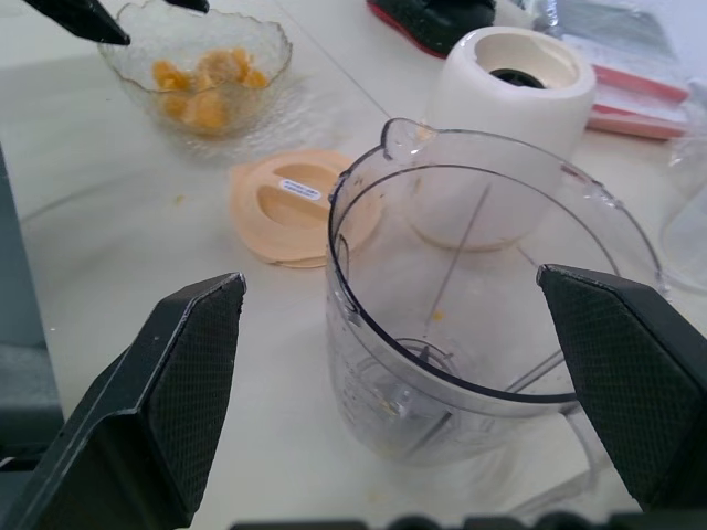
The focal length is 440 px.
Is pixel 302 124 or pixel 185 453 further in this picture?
pixel 302 124

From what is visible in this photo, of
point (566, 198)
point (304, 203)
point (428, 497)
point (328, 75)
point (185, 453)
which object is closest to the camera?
point (185, 453)

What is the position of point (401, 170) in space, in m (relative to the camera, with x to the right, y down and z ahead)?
(0.024, -0.040, 0.193)

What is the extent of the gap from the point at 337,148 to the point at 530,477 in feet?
1.088

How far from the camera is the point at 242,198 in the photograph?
371 millimetres

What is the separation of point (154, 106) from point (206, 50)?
0.116 m

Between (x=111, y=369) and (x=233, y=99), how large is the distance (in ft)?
1.257

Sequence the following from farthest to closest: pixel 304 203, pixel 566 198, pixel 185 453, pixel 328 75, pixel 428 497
pixel 328 75
pixel 304 203
pixel 428 497
pixel 566 198
pixel 185 453

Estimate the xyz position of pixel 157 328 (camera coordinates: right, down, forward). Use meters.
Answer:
(-0.030, 0.011, 0.069)

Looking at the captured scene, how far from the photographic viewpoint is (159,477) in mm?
61

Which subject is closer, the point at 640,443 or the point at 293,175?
the point at 640,443

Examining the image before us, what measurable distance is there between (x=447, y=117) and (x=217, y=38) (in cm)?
30.8

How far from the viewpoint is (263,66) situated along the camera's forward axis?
1.586 ft

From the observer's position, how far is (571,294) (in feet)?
0.291

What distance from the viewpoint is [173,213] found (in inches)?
14.87

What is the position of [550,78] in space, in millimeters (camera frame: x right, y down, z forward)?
(150, -134, 319)

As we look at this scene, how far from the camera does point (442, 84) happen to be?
1.043ft

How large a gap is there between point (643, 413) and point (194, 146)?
17.04 inches

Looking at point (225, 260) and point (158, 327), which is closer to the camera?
point (158, 327)

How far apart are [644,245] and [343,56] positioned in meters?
0.500

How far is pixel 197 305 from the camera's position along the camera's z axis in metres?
0.075

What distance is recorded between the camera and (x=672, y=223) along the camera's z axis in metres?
0.418

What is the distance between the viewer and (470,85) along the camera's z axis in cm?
29.2
